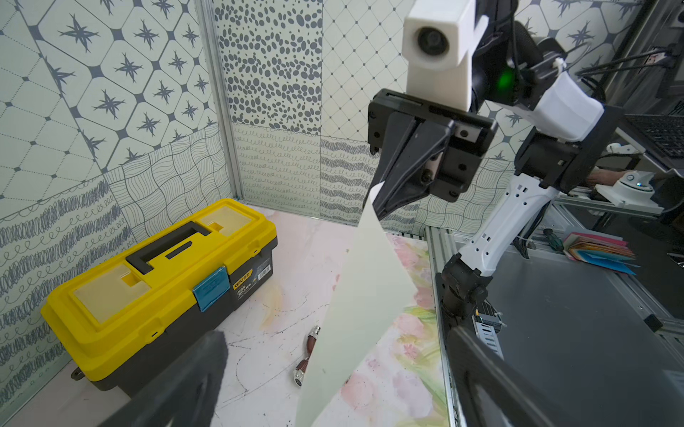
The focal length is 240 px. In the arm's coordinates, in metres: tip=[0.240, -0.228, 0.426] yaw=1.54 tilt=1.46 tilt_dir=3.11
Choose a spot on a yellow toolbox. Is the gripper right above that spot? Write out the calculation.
Yellow toolbox: pixel (159, 281)
Going straight down, the gripper lands: below the picture
Gap right in the picture ≈ -0.294 m
Gap up in the picture ≈ 0.217 m
Picture right, in the arm's axes = (cos(yaw), sin(yaw)) = (cos(1.54), sin(1.54)) = (0.031, 1.000)
Picture up, in the arm's axes = (-sin(yaw), cos(yaw)) = (-1.000, 0.031)
Move = gap right × picture right + gap up × picture up = -0.294 × (0.031, 1.000) + 0.217 × (-1.000, 0.031) = (-0.226, -0.287) m
Target = tip + move = (0.240, -0.228) + (-0.226, -0.287) = (0.014, -0.515) m
Distance to move = √((-0.226)² + (-0.287)²) = 0.365 m
Lined up (within 0.02 m)? 0.365 ≥ 0.02, so no
